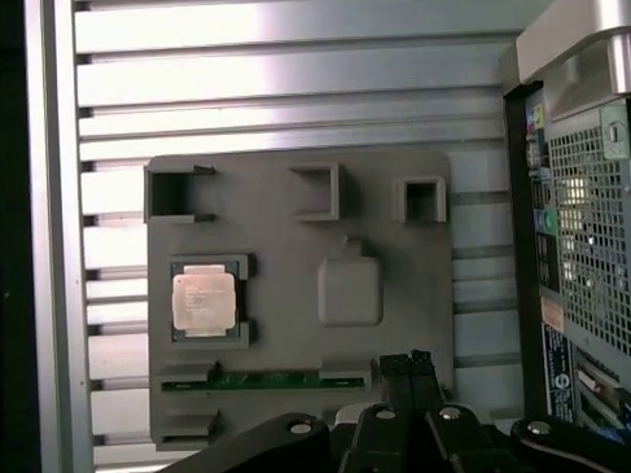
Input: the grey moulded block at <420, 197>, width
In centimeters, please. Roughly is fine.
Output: 3 cm or so.
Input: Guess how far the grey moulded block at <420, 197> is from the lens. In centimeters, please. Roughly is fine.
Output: It's roughly 36 cm from the lens.
